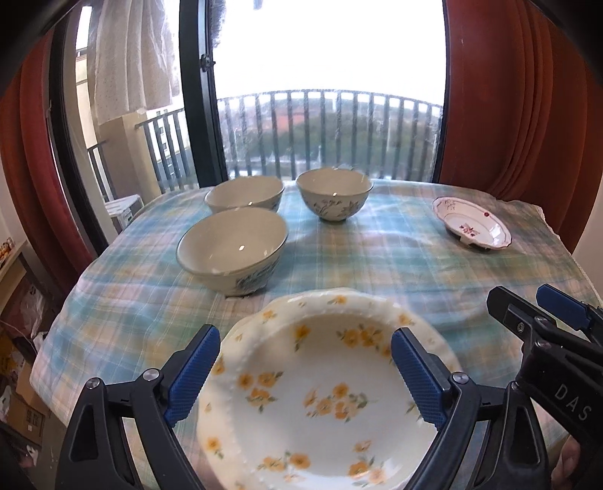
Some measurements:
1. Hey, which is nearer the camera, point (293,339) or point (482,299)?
point (293,339)
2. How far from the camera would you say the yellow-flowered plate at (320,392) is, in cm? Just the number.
16.1
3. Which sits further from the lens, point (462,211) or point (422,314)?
point (462,211)
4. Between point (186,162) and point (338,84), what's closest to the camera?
point (338,84)
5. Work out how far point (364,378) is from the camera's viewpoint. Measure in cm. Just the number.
16.6
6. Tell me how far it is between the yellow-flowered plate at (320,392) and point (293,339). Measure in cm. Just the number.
4.9
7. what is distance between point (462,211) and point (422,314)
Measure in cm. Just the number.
30.6
